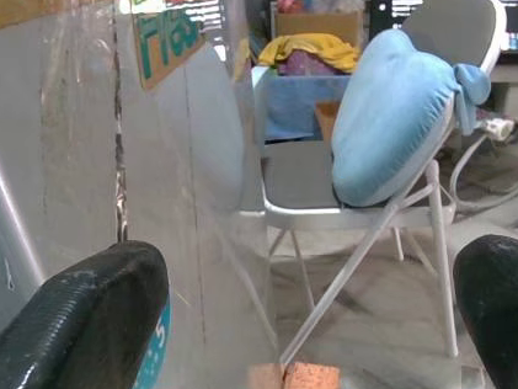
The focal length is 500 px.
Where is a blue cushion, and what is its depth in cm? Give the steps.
Position in the image: (390, 122)
Opposite edges: (360, 206), (434, 56)
Apparent size = sqrt((434 - 360)^2 + (206 - 56)^2) = 167 px
Real size: about 28.1 cm
Distance from the camera = focal length * real size / apparent size = 500 * 28.1 / 167 = 84.1 cm
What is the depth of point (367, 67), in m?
1.077
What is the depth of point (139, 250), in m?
0.095
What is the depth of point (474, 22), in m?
0.879
